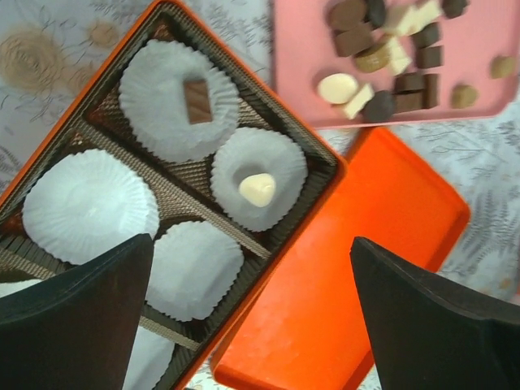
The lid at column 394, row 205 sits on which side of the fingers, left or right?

right

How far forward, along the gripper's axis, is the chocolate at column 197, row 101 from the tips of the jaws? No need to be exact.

roughly 16 cm

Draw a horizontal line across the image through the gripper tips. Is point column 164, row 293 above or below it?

below

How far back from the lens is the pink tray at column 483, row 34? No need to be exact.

roughly 39 cm

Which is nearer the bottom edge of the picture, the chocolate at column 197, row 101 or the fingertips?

the fingertips

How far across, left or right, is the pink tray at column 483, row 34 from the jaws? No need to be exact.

25 cm to the right

